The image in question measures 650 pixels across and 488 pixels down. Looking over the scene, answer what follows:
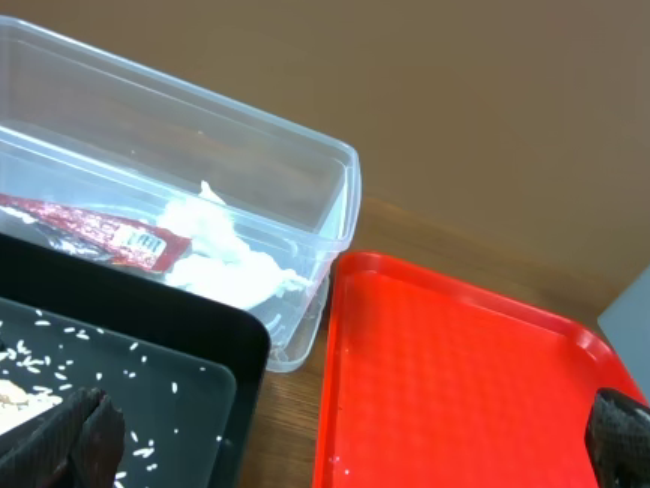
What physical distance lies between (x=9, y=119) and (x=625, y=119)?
2.157 ft

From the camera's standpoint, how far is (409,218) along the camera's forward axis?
610 millimetres

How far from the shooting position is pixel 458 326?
44.1 cm

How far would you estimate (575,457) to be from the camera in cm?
35.2

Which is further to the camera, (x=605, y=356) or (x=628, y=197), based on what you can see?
(x=628, y=197)

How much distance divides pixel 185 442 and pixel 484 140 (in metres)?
0.484

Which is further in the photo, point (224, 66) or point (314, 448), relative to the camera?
point (224, 66)

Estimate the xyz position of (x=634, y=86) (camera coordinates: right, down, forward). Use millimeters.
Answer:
(365, -186, 547)

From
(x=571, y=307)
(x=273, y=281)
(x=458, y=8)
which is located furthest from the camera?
(x=571, y=307)

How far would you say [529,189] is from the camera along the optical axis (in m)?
0.616

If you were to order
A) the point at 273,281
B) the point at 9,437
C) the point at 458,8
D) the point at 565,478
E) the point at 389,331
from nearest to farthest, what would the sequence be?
1. the point at 9,437
2. the point at 273,281
3. the point at 565,478
4. the point at 389,331
5. the point at 458,8

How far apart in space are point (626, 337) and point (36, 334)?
53.9cm

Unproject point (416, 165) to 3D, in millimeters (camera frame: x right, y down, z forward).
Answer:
(116, -99, 611)

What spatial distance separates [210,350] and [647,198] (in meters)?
0.591

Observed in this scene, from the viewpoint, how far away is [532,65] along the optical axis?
1.789 ft

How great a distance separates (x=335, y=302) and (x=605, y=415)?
1.020 ft

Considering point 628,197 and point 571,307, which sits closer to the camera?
point 571,307

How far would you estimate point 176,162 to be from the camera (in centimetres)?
45.9

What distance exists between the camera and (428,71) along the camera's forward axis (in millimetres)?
557

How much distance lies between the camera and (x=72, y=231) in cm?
31.3

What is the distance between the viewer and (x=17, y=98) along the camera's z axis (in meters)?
0.439

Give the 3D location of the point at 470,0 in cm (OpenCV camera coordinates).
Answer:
(15.9, -26.6, 51.8)

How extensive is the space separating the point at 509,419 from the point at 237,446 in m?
0.214
